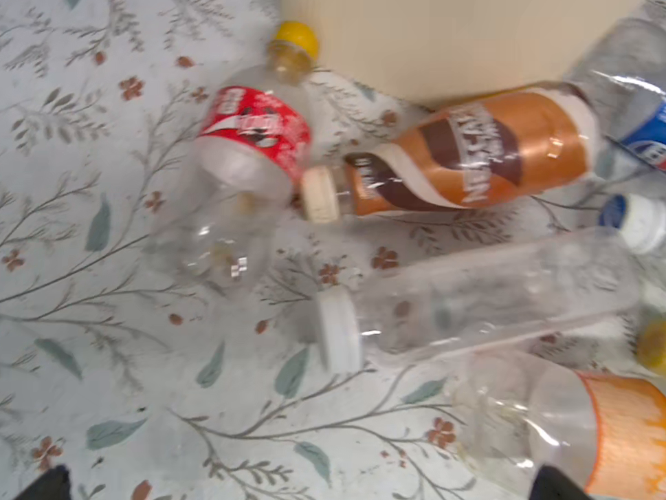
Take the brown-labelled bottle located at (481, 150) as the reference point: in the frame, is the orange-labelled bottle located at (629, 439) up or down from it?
down
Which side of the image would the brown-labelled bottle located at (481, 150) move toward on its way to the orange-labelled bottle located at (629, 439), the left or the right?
right
